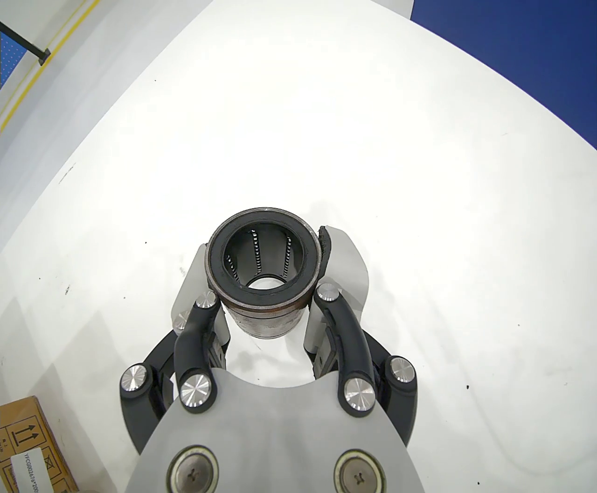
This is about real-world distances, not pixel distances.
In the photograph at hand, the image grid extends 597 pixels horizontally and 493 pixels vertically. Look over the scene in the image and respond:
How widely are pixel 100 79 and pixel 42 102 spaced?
64.0cm

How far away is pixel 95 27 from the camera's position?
1.481 metres

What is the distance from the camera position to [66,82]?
148.4 cm

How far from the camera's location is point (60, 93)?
58.53 inches

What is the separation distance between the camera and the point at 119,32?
4.525ft

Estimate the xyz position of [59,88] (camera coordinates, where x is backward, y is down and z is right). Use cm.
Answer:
(-149.8, -109.2, -156.6)

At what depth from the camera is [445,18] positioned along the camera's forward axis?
0.401 meters

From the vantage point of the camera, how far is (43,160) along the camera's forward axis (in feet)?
4.661

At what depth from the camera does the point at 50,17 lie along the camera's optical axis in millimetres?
1548

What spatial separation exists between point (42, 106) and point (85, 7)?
89.9 cm

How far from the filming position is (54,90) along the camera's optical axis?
1514mm

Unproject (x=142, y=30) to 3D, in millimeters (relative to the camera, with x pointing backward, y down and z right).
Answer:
(-1310, -1307, -851)

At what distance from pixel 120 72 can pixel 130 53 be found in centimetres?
13.8
